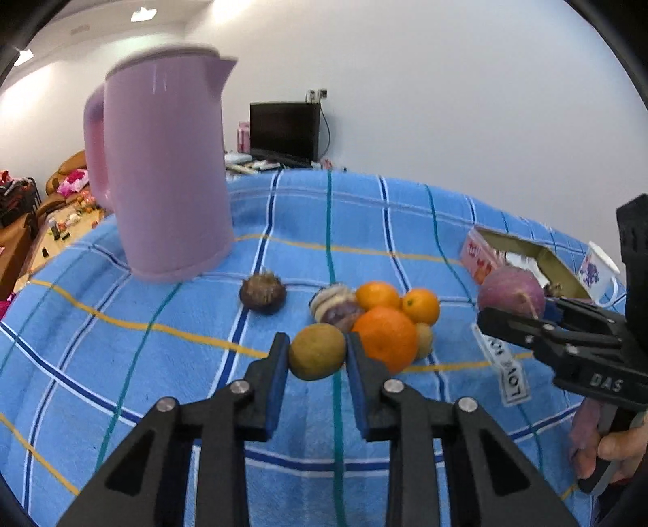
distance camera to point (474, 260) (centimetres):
27.3
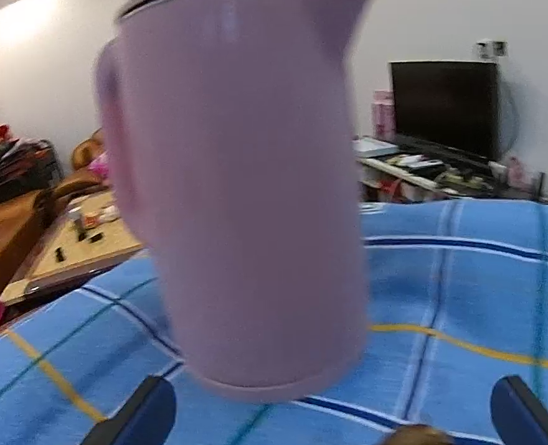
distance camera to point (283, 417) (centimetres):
19.2
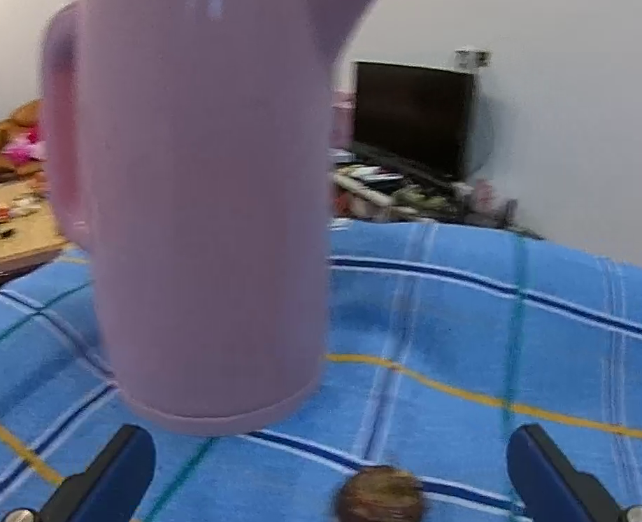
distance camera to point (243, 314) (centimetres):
18.6
